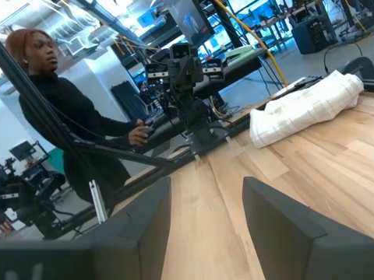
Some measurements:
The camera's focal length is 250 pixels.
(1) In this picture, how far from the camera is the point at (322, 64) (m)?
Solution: 3.630 metres
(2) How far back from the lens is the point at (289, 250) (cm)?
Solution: 6.9 centimetres
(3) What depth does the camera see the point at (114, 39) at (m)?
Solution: 4.816 metres
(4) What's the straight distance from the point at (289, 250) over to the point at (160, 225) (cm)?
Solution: 3.9 centimetres
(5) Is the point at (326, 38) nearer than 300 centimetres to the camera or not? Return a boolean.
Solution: False
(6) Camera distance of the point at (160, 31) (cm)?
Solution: 488.7 centimetres
